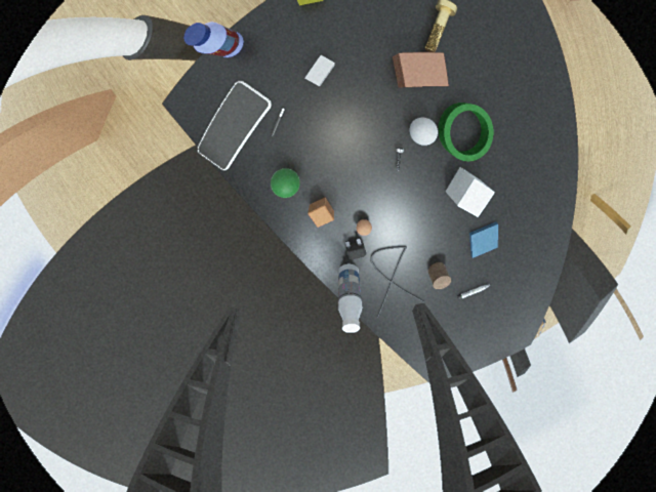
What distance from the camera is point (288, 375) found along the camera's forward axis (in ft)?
2.396

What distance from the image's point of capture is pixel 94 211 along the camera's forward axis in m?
1.279

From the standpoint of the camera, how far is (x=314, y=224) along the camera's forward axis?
422mm

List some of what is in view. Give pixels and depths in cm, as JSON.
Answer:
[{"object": "block", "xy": [321, 212], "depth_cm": 36.7}, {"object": "ball", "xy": [364, 227], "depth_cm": 39.0}, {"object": "bolt", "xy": [399, 157], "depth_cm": 32.4}, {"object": "plug", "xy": [277, 123], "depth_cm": 29.7}]

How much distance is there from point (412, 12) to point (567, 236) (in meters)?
0.715

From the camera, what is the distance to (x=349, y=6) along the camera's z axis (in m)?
0.182

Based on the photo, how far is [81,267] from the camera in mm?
282

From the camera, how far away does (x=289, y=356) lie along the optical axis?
78.9 centimetres

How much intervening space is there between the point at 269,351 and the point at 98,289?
0.579 meters

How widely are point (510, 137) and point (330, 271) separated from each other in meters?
0.470

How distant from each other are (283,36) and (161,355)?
0.680m

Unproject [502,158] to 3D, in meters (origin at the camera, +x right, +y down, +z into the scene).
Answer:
(0.327, -0.164, 0.307)

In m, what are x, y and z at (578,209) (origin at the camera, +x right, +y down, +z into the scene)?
(2.297, -0.334, 1.094)

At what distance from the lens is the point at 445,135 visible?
0.917 feet

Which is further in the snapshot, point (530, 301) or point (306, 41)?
point (530, 301)

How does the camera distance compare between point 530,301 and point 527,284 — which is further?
point 530,301

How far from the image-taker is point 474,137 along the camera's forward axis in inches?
11.57
